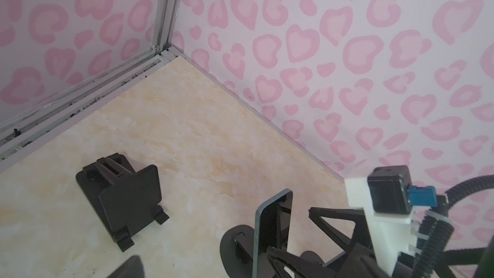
### Given the round stand at column 236, row 260 and the black stand at column 122, row 192, which one is closer to the end-effector's fingertips?
the black stand

### What horizontal direction, left or right, takes the black stand at column 122, row 192 to the phone in this picture?
right

### Toward the phone in the image: is the round stand at column 236, row 260 moved up or down?
up

